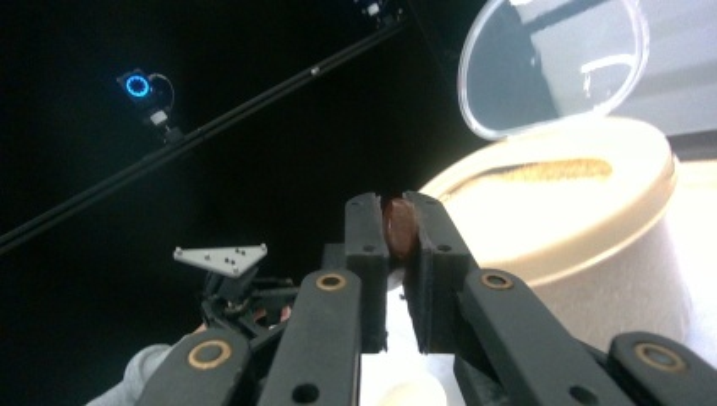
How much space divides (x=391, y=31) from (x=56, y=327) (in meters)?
1.401

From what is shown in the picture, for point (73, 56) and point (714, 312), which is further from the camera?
point (73, 56)

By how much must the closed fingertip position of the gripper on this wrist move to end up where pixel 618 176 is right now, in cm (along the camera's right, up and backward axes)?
(14.6, 2.2, -10.5)

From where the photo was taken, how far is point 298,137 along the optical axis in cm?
124.5

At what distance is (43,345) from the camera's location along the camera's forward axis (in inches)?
37.98

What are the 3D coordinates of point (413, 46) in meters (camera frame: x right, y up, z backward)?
(0.216, 0.605, -1.423)

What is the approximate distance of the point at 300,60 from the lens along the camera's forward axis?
1228mm

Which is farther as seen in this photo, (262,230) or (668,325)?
(262,230)

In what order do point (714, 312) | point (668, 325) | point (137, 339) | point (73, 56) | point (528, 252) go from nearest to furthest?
point (528, 252)
point (668, 325)
point (714, 312)
point (73, 56)
point (137, 339)

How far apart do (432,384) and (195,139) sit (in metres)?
1.042

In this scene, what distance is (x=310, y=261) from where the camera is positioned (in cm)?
131.2

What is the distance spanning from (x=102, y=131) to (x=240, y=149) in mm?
368

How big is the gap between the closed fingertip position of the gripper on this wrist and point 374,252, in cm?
3.5

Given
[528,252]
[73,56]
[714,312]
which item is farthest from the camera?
[73,56]

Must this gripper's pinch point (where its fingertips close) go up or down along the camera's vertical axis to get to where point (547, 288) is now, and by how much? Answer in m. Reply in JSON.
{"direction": "down", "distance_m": 0.044}

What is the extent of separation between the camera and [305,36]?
1.230m

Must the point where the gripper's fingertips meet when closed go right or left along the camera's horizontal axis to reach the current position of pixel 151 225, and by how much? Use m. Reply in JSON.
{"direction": "left", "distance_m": 0.607}

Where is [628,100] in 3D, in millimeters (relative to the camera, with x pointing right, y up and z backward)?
(1130, 425, -1523)

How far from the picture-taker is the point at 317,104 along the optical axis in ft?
4.144

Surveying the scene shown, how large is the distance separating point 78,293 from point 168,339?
27.8 centimetres

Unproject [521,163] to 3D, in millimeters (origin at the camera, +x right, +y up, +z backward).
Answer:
(141, 34, -315)

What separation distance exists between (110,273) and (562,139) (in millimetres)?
1152

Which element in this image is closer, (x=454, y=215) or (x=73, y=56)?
(x=454, y=215)

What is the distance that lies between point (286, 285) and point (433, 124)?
1188mm

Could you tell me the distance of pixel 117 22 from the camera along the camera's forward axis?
98.9 centimetres

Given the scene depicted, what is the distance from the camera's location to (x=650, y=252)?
8.44 inches

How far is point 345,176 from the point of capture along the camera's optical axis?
52.63 inches
